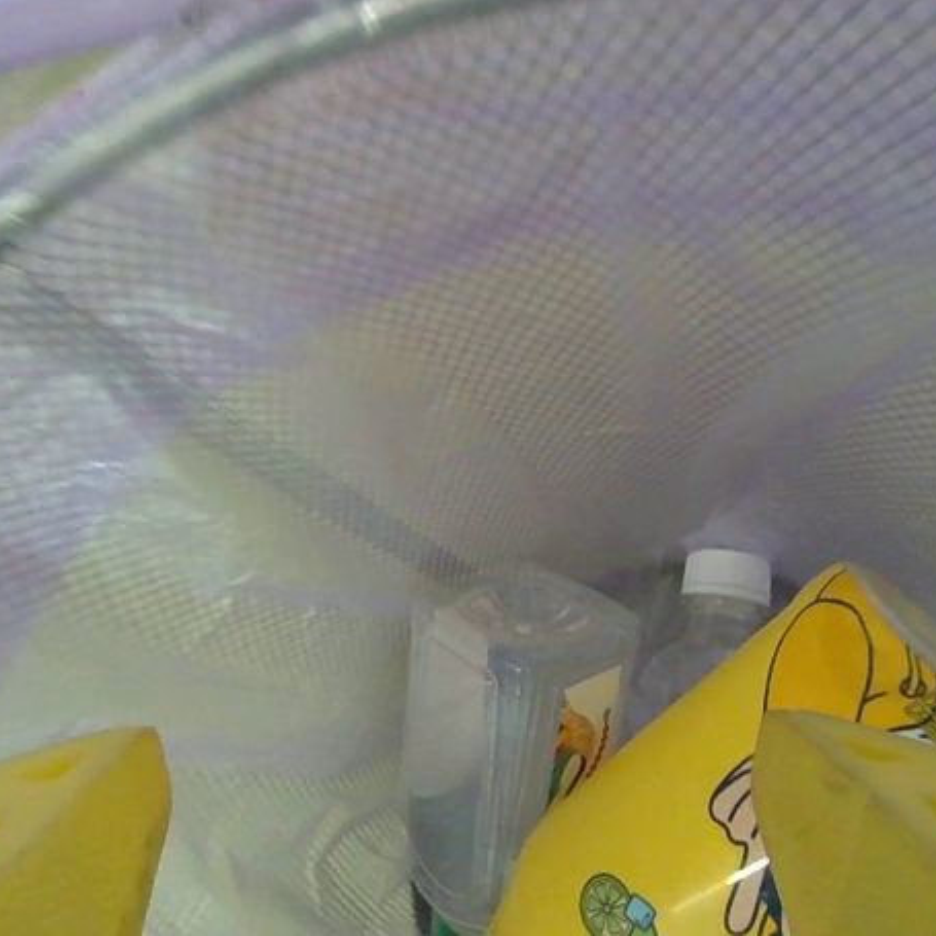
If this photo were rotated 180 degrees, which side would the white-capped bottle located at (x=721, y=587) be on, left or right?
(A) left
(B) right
A
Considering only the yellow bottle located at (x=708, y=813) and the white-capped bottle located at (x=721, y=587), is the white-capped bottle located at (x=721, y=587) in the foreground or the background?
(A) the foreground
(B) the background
B
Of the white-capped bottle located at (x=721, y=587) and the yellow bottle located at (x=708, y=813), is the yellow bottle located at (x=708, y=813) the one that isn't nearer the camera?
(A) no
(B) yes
A
